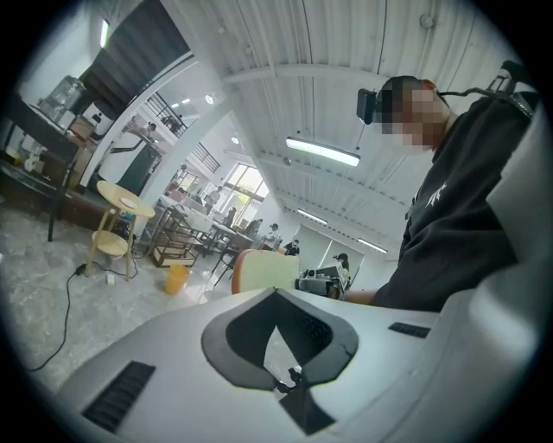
**I'd like the distance from the camera to the surface at 357,170. Give it in centimetres.**
About 196cm

**How far back from the lens is the bread at 264,270 in centimetres?**
About 19cm

**the surface at 377,191 further than 300cm from cam**
No

**how far away is the surface at 384,213 from the camera in this shot
Give it in centimetres.**
About 245cm

